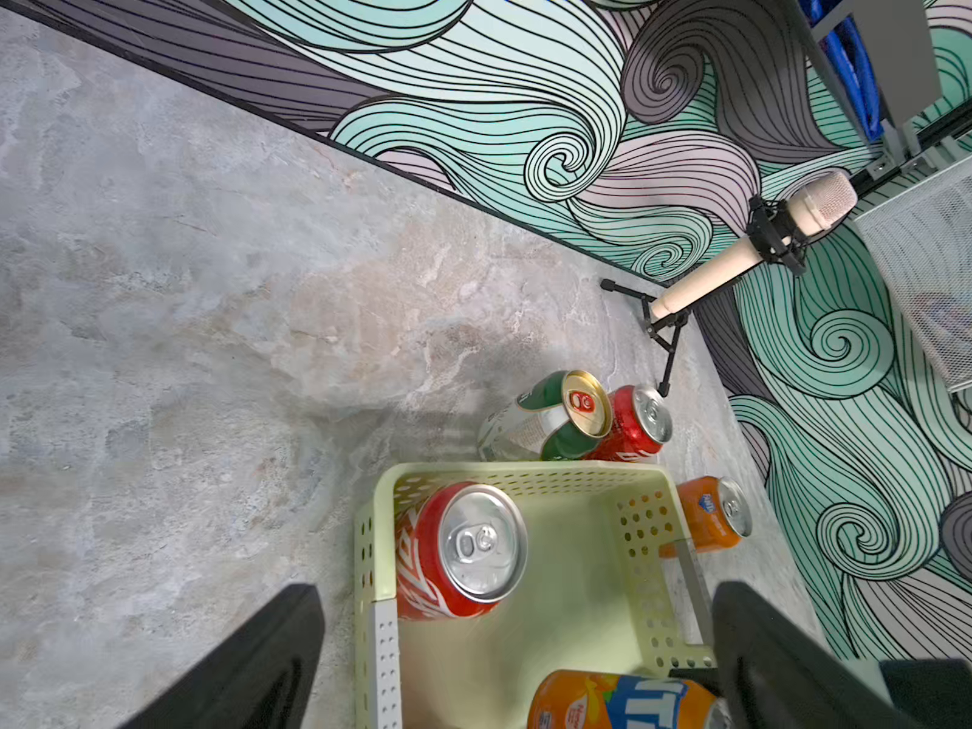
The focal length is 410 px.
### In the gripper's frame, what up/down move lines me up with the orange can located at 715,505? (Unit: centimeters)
down by 18.7

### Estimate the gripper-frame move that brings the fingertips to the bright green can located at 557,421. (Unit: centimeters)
right by 3.1; down by 8.1; forward by 19.4

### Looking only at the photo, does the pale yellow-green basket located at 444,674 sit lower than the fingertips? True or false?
true

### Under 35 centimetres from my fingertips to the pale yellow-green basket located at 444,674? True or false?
true

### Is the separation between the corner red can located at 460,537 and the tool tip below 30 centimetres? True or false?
true

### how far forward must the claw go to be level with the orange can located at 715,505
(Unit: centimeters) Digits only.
22.4

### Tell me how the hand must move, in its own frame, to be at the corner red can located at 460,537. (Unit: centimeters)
left by 2.8; down by 7.5; forward by 8.6

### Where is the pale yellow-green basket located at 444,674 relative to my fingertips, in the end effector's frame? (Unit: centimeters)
left by 4.9; down by 21.2; forward by 10.0

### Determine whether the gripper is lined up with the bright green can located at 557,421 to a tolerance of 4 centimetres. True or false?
false

